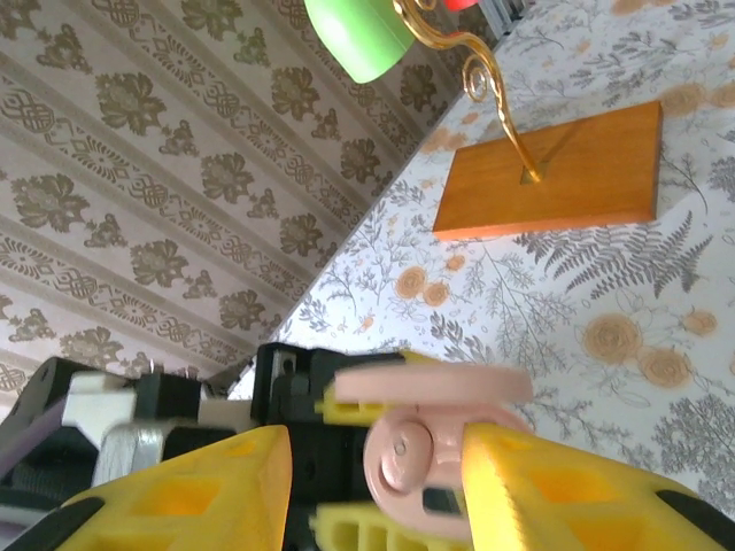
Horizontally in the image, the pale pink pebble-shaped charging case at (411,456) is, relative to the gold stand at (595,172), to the left.
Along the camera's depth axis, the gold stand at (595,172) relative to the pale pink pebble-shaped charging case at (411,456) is farther.
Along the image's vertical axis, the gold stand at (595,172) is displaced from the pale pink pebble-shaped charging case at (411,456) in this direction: up.
